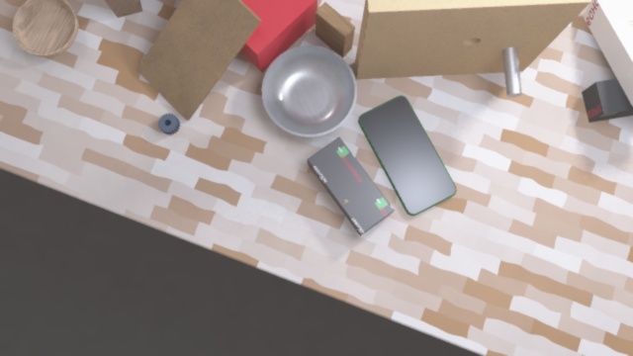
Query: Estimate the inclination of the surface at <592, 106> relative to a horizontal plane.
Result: 90 deg
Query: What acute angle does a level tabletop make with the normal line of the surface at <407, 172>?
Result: 90 deg
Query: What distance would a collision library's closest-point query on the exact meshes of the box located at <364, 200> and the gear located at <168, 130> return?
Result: 16.8 centimetres
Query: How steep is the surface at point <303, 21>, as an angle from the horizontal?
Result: 90 deg
